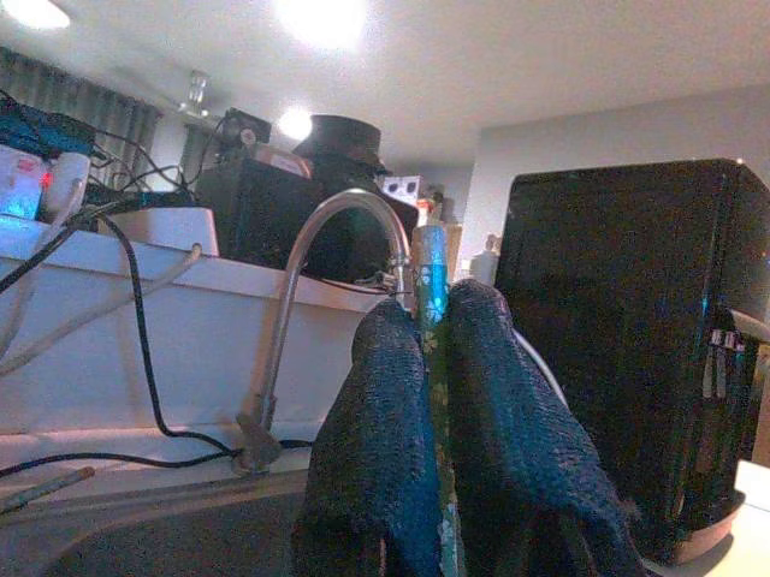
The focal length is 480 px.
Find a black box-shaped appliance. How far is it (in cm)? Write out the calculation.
Pixel: (632, 349)
Opposite edges: (632, 165), (632, 528)
Apparent size = 528 − 165 = 363 px
Actual size ≈ 38.8 cm
Depth = focal length × actual size ÷ apparent size = 480 × 38.8 ÷ 363 = 51.3 cm
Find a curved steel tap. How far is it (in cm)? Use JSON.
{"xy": [291, 279], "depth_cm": 51.9}
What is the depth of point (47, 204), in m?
0.424
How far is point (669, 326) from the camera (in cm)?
48.9
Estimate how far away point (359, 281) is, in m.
0.641
